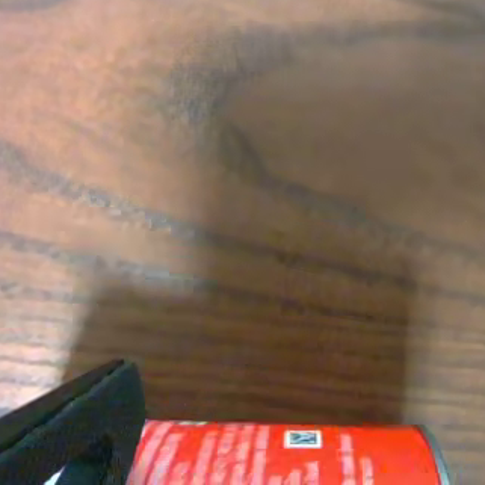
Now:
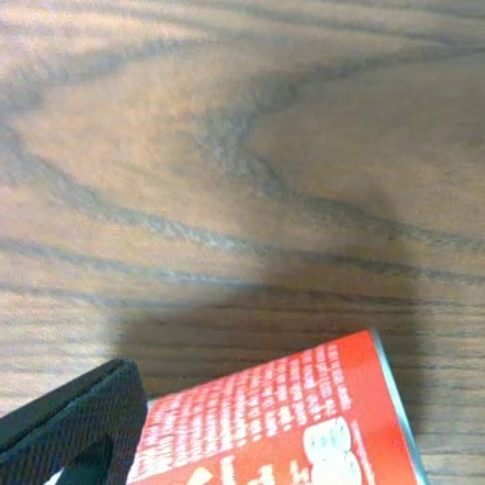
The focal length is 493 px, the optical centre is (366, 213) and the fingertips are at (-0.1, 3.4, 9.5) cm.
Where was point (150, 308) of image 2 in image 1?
[79, 304]
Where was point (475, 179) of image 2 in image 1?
out of view
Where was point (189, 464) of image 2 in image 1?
out of view
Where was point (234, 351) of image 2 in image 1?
[184, 364]
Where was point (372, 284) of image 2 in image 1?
[359, 297]
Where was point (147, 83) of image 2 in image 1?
[103, 23]
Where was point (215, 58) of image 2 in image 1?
[193, 1]
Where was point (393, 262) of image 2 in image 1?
[386, 272]
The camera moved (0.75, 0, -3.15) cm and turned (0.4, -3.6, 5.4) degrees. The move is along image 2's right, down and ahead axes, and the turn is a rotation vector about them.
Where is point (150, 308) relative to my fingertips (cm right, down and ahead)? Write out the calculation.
Match in image 1: (79, 304)
Lens distortion: small
Without the rotation = (79, 304) rotated by (-0.4, 3.6, -5.4) degrees = (128, 329)
Shift in x = 128 − 150 = -22 px
Pixels from centre = 128 − 366 = -238 px
Depth = (focal length × move right − pixels from centre × move ahead) ÷ shift = (493 × 0.75 − (-238) × (-3.15)) ÷ (-22) = (369.75 − 749.7) ÷ (-22) = -379.95 ÷ (-22) = 17.3 cm
Right of the camera = (x − centre x) × depth ÷ focal length = (150 − 366) × 17.3 ÷ 493 = -7.6 cm
Down from the camera = (y − centre y) × depth ÷ focal length = (308 − 213) × 17.3 ÷ 493 = 3.3 cm
Offset = (right, down, depth) − fingertips = (-7.6, 3.3, 17.3) − (-0.1, 3.4, 9.5) = (-7.5, -0.1, 7.8) cm
Between the fingers? no
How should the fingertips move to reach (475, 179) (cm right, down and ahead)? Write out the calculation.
Match in image 1: out of view, so can't triangulate
Depth ≈ 18.4 cm
Right of the camera = (x − centre x) × depth ÷ focal length = (475 − 366) × 18.4 ÷ 493 = 4.1 cm
Down from the camera = (y − centre y) × depth ÷ focal length = (179 − 213) × 18.4 ÷ 493 = -1.3 cm
Offset = (right, down, depth) − fingertips = (4.1, -1.3, 18.4) − (-0.1, 3.4, 9.5) = (4.2, -4.7, 8.9) cm
Between the fingers? no
